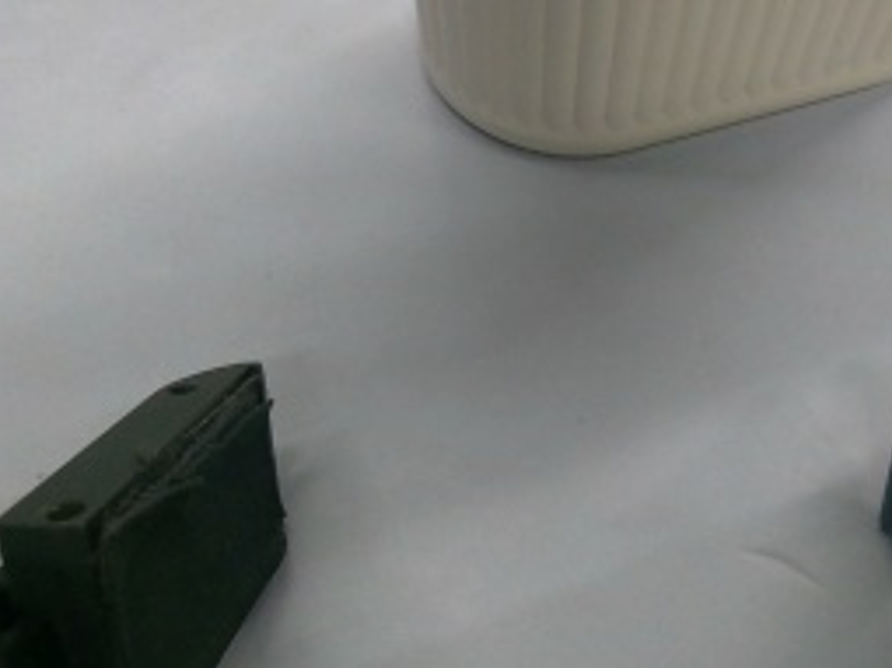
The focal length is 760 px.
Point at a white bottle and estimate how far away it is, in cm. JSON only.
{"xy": [582, 78], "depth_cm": 11.4}
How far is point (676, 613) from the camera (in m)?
0.098
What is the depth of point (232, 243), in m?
0.120
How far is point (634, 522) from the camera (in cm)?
10.3
